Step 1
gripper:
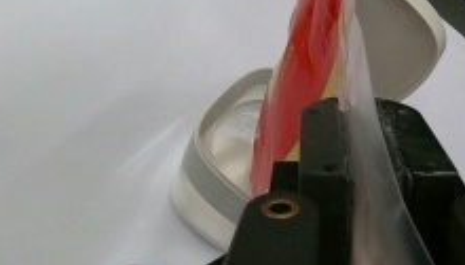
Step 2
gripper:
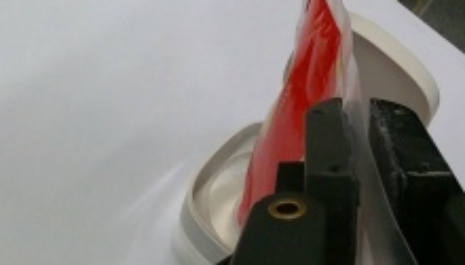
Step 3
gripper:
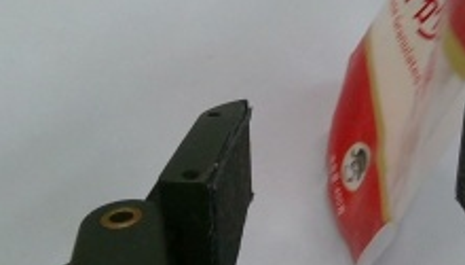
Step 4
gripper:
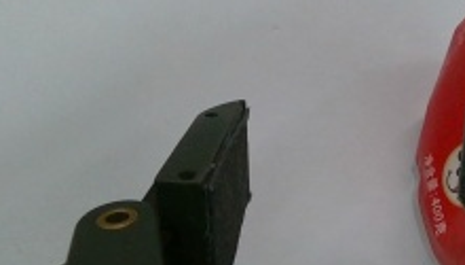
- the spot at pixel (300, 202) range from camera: 0.186 meters.
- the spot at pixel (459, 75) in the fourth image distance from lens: 0.163 meters.
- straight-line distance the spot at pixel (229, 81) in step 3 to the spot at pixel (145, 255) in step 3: 0.219 meters.
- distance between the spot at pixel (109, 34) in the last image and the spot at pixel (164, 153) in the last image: 0.071 meters.
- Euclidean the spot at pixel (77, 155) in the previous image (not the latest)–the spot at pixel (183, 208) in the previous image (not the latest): 0.185 meters.
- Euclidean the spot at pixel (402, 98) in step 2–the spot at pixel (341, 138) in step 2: 0.123 meters.
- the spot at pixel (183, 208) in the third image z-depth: 0.078 meters.
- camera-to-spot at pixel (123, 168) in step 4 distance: 0.197 meters.
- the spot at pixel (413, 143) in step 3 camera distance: 0.150 meters.
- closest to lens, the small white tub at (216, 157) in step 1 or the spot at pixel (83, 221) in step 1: The small white tub at (216, 157) in step 1.
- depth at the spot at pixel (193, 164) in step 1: 0.236 meters.
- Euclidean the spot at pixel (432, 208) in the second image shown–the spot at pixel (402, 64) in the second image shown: 0.126 meters.
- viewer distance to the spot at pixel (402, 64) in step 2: 0.188 meters.
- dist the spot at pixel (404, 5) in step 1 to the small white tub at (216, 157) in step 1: 0.113 meters.
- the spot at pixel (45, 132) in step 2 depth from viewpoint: 0.337 meters.
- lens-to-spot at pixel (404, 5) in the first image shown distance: 0.192 meters.
